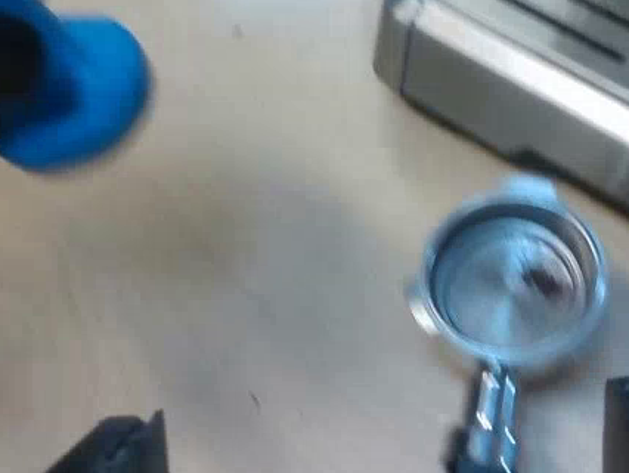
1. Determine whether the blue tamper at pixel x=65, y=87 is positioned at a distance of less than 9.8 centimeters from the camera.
nope
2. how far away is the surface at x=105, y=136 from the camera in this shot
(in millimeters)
248 millimeters
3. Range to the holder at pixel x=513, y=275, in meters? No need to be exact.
0.30 meters
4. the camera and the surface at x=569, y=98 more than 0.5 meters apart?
nope
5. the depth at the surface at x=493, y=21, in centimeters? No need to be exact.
35 centimeters
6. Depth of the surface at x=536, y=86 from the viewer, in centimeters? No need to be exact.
33 centimeters
